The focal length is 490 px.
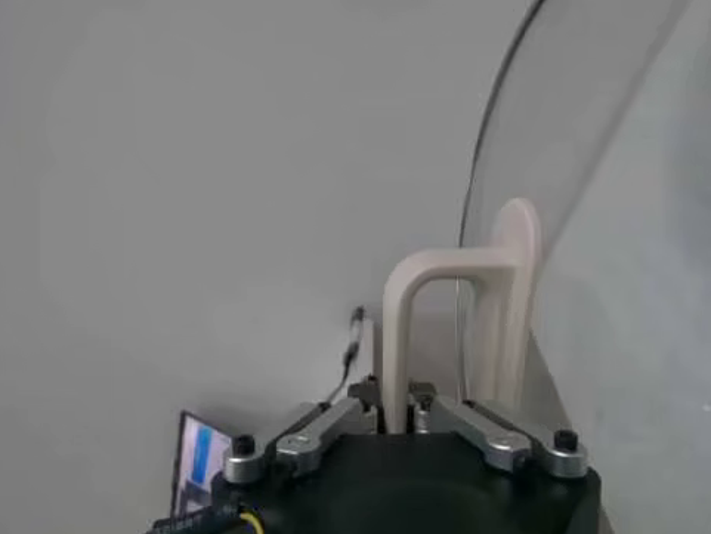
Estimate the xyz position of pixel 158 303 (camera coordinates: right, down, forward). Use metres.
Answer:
(-0.284, 0.054, 0.706)

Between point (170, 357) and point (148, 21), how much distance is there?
1.557 feet

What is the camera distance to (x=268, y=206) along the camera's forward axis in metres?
0.62

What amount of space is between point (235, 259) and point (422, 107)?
31.4 centimetres

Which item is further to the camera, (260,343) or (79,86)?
(260,343)

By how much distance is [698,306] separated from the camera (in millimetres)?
378

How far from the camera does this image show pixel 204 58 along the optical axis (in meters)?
0.53

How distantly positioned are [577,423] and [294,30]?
0.51 meters

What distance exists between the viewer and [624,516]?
401mm

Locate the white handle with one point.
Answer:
[458,330]

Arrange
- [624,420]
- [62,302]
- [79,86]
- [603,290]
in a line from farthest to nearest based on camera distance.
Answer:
[62,302] → [79,86] → [603,290] → [624,420]

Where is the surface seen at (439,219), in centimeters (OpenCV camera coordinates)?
(10.9, -6.1, 62.5)

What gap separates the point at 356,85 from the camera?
1.769ft

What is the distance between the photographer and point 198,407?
2.671ft

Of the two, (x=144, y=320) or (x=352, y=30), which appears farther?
(x=144, y=320)

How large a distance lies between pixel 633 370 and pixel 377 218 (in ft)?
1.10

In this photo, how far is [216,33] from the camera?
513 mm

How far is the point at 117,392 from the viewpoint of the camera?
796mm
